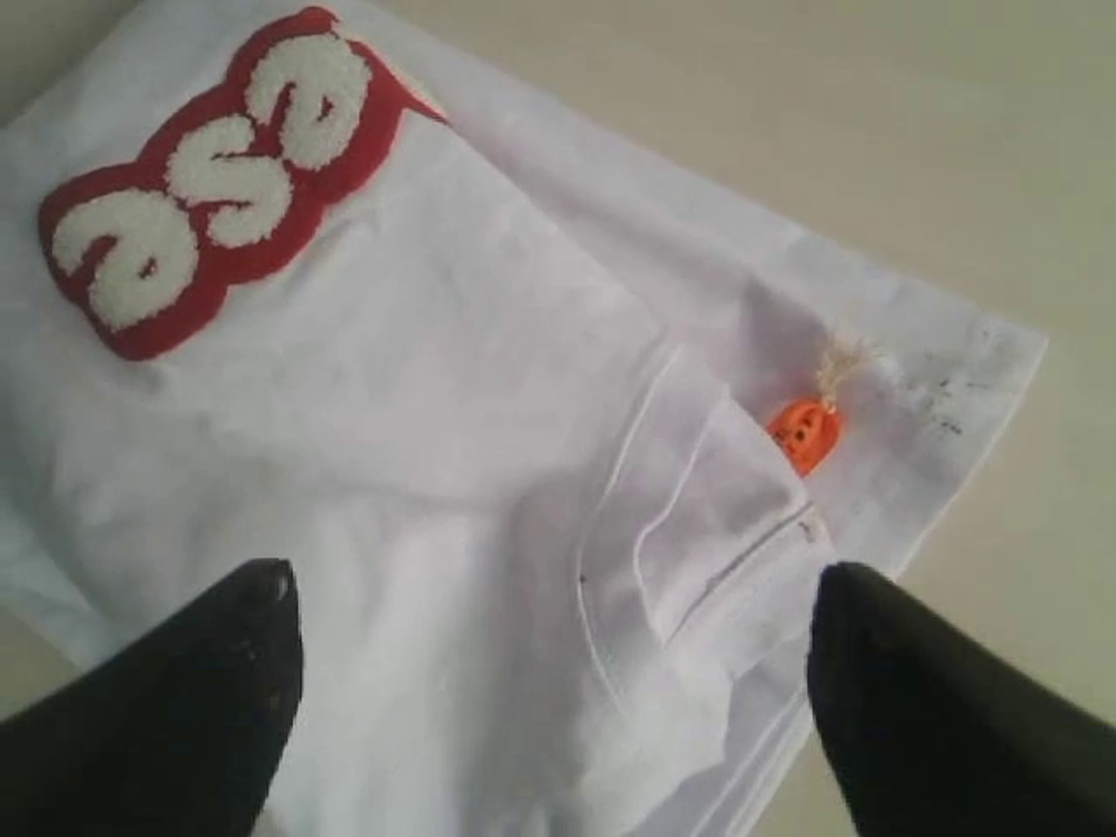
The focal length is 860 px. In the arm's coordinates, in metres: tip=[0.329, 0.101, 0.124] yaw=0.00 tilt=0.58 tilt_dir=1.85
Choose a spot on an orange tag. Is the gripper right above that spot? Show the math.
Orange tag: pixel (808, 428)
Going straight down, the gripper lands at: (615, 587)
Gap right in the image ≈ 0.054 m
Gap up in the image ≈ 0.046 m
Image right, in the arm's axes = (cos(yaw), sin(yaw)) = (cos(0.00), sin(0.00)) = (1.000, 0.000)
Image up, in the arm's axes = (-sin(yaw), cos(yaw)) = (0.000, 1.000)
Move = gap right × image right + gap up × image up = 0.054 × (1.000, 0.000) + 0.046 × (0.000, 1.000) = (0.054, 0.046) m
Target = tip + move = (0.329, 0.101) + (0.054, 0.046) = (0.383, 0.147) m
Length of the move = √(0.054² + 0.046²) = 0.071 m
Lined up (within 0.02 m)? 0.071 ≥ 0.02, so no
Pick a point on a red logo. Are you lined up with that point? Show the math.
Red logo: pixel (227, 192)
Going straight down, the gripper lands at: (615, 587)
Gap right in the image ≈ -0.120 m
Gap up in the image ≈ 0.116 m
Image right, in the arm's axes = (cos(yaw), sin(yaw)) = (cos(0.00), sin(0.00)) = (1.000, 0.000)
Image up, in the arm's axes = (-sin(yaw), cos(yaw)) = (0.000, 1.000)
Move = gap right × image right + gap up × image up = -0.120 × (1.000, 0.000) + 0.116 × (0.000, 1.000) = (-0.120, 0.116) m
Target = tip + move = (0.329, 0.101) + (-0.120, 0.116) = (0.209, 0.217) m
Length of the move = √((-0.120)² + 0.116²) = 0.167 m
Lined up (within 0.02 m)? 0.167 ≥ 0.02, so no
